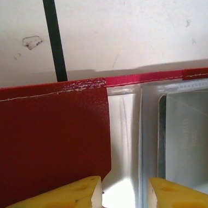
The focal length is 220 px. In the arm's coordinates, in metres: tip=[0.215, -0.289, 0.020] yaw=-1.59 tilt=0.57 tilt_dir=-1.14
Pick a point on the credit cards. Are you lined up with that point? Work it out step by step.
Credit cards: pixel (196, 134)
Going straight down, the gripper lands at: (116, 179)
Offset right in the image: about 0.042 m
Offset up in the image: about 0.017 m
Image right, in the arm's axes = (cos(yaw), sin(yaw)) = (cos(-1.59), sin(-1.59)) = (-0.019, -1.000)
Image up, in the arm's axes = (-sin(yaw), cos(yaw)) = (1.000, -0.019)
Move = offset right * image right + offset up * image up = 0.042 * (-0.019, -1.000) + 0.017 * (1.000, -0.019) = (0.016, -0.042) m
New position = tip + move = (0.215, -0.289) + (0.016, -0.042) = (0.231, -0.331) m
Length of the move = sqrt(0.016^2 + (-0.042)^2) = 0.045 m
Lined up (within 0.02 m)? 0.045 >= 0.02, so no
